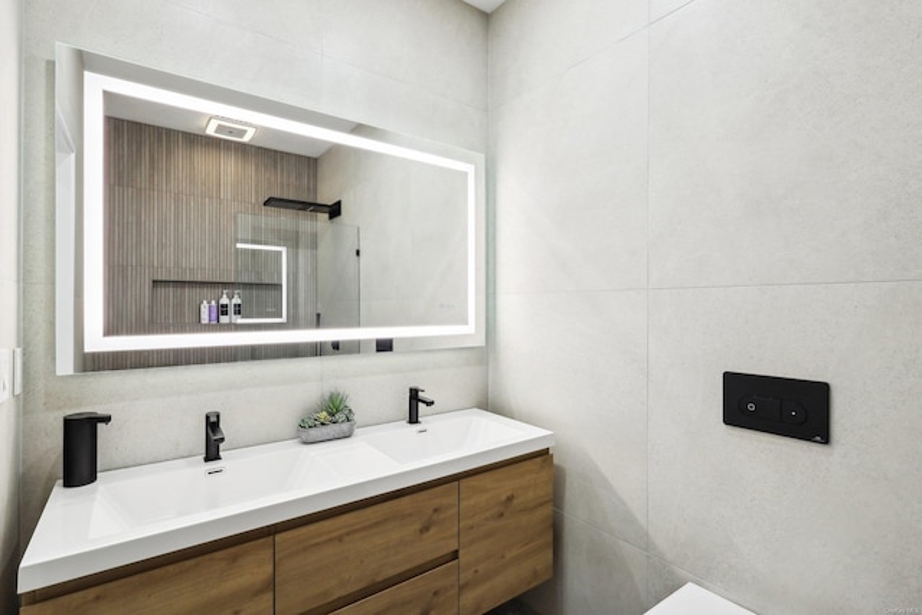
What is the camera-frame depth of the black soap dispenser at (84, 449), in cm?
116.1
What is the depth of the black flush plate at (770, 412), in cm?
118.1
